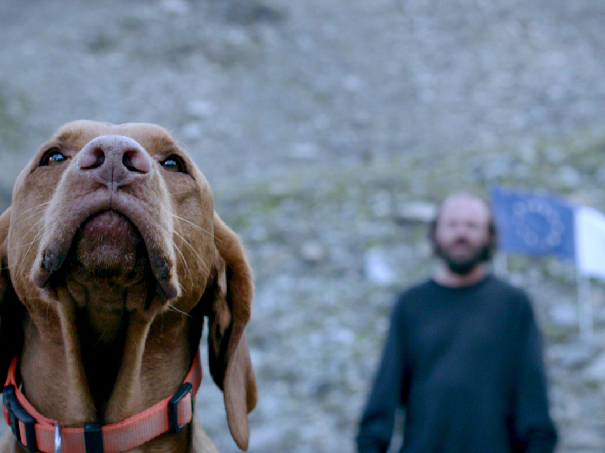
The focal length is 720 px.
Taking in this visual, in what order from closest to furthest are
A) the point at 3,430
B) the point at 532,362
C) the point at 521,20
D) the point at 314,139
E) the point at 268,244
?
1. the point at 532,362
2. the point at 3,430
3. the point at 268,244
4. the point at 314,139
5. the point at 521,20

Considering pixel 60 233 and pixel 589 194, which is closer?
pixel 60 233

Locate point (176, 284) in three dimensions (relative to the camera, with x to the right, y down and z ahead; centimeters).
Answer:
(-24, 11, 143)

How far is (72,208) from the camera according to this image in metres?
1.36

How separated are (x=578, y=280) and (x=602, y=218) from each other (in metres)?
2.67

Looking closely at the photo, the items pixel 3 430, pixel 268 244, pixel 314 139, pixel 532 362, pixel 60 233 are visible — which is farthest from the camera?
pixel 314 139

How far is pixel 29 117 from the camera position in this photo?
48.5 ft

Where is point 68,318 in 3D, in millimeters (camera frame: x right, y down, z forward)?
(-462, 183, 1486)

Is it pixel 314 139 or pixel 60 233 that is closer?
pixel 60 233

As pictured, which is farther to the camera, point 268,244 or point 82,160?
point 268,244

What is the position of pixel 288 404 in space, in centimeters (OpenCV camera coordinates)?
(-12, 162, 663)

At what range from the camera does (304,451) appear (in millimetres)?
6070

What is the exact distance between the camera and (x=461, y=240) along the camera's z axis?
10.1ft

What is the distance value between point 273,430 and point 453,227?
3696 mm

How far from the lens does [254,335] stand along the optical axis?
7.54 meters

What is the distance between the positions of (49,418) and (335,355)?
18.8 feet

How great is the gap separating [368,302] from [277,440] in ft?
7.13

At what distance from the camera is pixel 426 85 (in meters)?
17.3

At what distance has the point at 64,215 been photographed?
1361 millimetres

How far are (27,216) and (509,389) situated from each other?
202cm

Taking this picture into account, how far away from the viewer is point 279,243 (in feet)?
29.5

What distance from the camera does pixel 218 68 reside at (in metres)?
17.4

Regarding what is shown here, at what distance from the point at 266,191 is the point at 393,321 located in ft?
23.8
